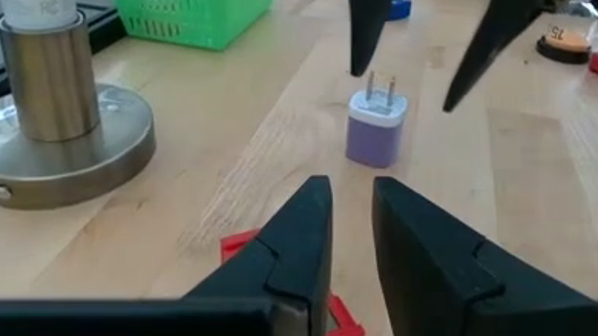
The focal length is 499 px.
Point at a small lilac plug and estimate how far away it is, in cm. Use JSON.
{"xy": [375, 126], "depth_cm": 26.7}
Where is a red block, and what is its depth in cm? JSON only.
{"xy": [339, 331], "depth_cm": 17.5}
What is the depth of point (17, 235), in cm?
22.4
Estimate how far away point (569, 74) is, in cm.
39.9
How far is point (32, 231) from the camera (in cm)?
22.7
